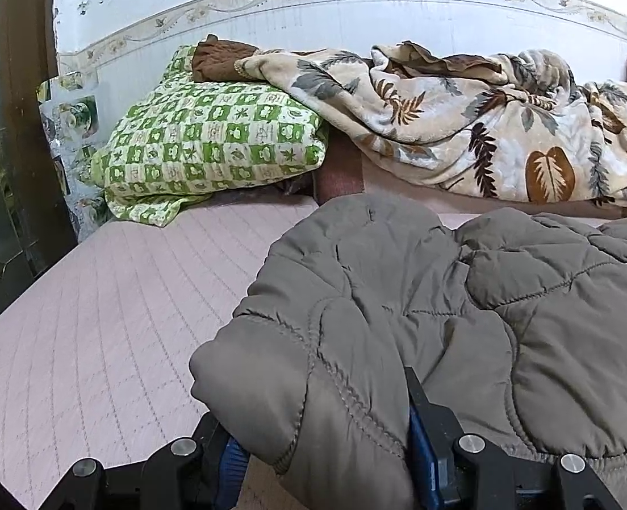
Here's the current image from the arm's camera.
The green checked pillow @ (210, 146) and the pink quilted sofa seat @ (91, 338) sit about 40 centimetres from each other.
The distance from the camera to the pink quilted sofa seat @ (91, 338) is 35 centimetres.
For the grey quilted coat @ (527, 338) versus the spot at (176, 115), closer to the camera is the grey quilted coat @ (527, 338).
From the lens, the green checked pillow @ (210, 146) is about 60 centimetres away.
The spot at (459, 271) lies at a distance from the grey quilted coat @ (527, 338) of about 5 centimetres.
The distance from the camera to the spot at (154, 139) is 63 centimetres.
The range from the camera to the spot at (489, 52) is 76 centimetres.
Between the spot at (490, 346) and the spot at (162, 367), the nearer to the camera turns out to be the spot at (490, 346).
